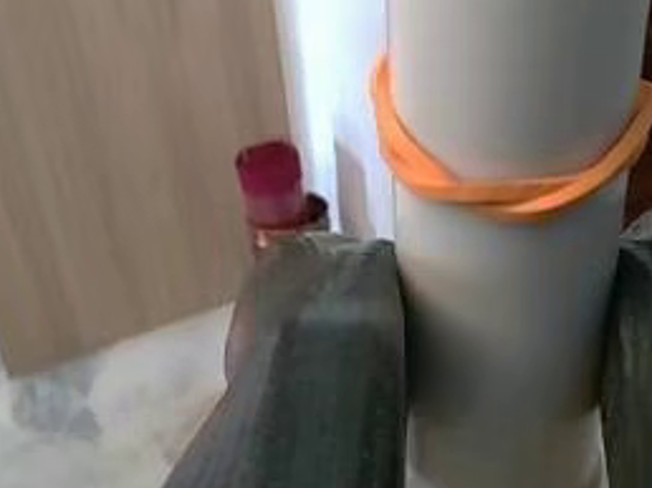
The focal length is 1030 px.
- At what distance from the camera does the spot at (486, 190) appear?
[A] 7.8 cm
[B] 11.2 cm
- A
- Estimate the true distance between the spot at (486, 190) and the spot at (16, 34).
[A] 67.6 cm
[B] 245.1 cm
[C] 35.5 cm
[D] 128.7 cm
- D
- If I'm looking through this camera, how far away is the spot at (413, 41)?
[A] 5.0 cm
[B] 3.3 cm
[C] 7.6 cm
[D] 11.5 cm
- C
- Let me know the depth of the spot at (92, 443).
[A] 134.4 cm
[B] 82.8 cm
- A
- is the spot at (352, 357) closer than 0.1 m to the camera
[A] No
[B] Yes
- B
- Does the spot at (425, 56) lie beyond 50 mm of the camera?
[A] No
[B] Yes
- B
